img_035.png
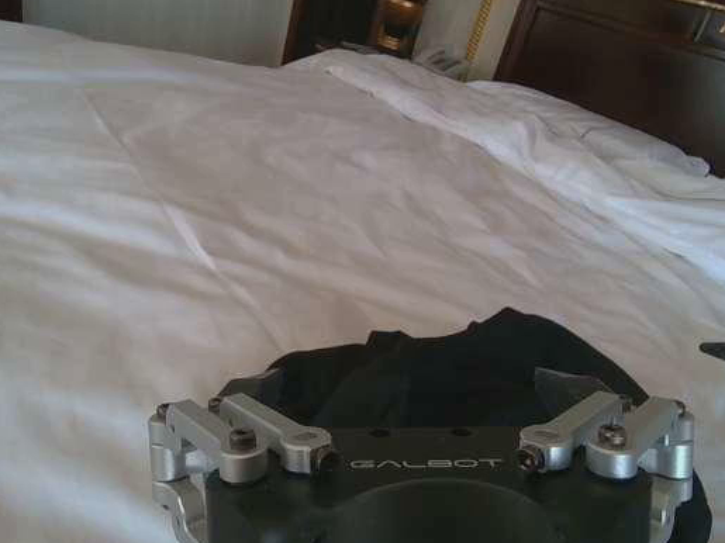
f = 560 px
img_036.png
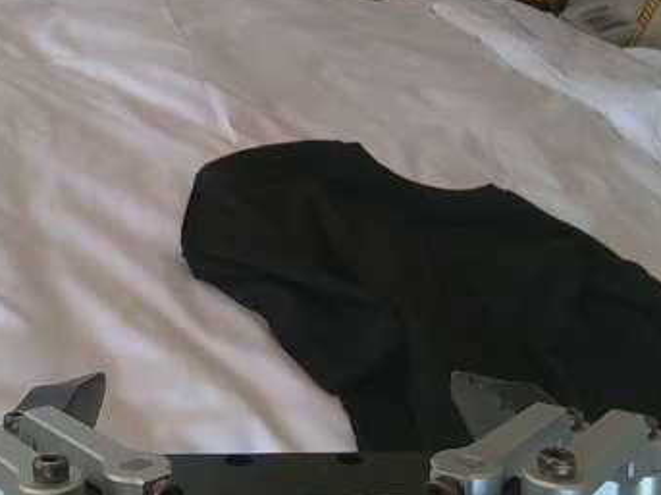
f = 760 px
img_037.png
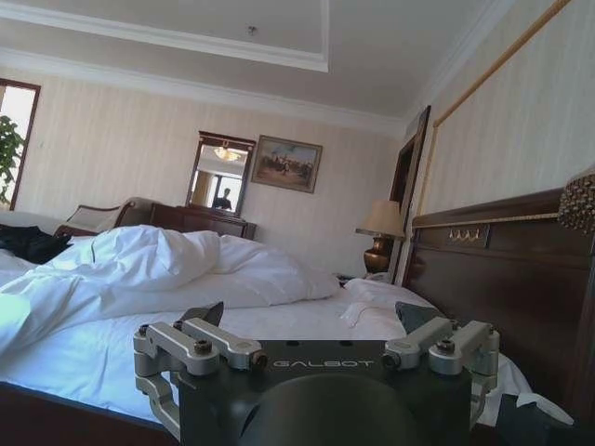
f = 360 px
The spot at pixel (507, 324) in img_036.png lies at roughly 59.9 centimetres from the camera.
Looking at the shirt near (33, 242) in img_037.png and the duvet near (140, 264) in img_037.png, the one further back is the shirt.
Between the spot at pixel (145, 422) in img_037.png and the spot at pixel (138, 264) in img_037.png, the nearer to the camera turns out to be the spot at pixel (145, 422) in img_037.png.
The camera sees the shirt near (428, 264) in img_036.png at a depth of 59.3 centimetres.
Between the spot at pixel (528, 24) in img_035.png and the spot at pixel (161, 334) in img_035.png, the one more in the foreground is the spot at pixel (161, 334) in img_035.png.
